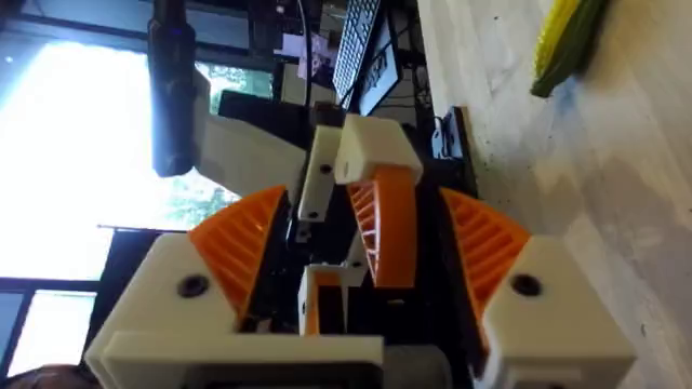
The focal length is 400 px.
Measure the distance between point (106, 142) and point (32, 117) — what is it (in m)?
0.476

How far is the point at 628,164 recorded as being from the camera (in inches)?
9.62

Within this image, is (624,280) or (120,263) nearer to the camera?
(624,280)

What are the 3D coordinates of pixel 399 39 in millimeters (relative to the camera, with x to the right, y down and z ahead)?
(104, -321, 848)

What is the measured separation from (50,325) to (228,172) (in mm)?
2350

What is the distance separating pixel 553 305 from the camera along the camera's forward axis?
0.151m

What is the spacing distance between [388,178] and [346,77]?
914mm

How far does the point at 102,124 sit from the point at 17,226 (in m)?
0.833

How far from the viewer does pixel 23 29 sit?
2960mm

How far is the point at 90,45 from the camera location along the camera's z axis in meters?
3.087

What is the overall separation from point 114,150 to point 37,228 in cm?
65.9

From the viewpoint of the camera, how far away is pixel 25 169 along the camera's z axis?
7.960ft

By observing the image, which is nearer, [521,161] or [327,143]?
[327,143]

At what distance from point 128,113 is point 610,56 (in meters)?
3.151

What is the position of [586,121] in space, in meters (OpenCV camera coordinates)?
(0.168, -0.049, 0.283)

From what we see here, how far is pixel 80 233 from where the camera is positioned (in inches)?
91.45

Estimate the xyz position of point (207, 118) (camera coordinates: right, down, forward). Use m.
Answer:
(-0.108, -0.054, 0.298)

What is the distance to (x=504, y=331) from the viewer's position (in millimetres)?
141

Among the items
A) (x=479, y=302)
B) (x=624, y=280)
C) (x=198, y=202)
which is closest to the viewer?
(x=479, y=302)

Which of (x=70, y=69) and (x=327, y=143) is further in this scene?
(x=70, y=69)

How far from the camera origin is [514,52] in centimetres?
38.5

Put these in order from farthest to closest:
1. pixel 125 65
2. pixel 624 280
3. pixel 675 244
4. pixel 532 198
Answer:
pixel 125 65, pixel 532 198, pixel 624 280, pixel 675 244

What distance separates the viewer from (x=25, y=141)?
2.514 meters
